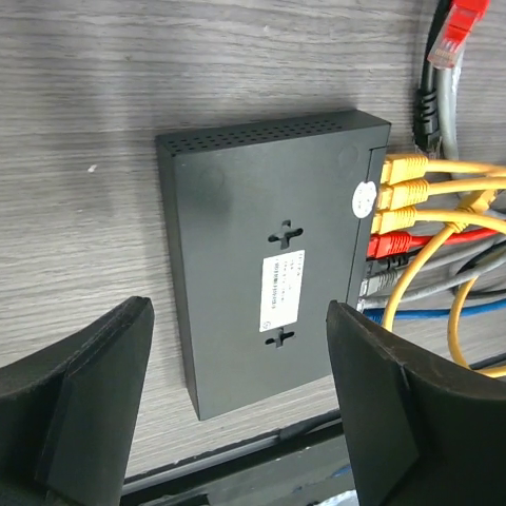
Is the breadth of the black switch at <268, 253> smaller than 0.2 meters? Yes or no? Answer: Yes
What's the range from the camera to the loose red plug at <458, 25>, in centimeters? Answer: That's 17.0 centimeters.
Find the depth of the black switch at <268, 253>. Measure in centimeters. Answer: 18.9 centimeters or so.
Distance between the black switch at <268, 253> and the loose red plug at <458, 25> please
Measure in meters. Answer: Approximately 0.124 meters.
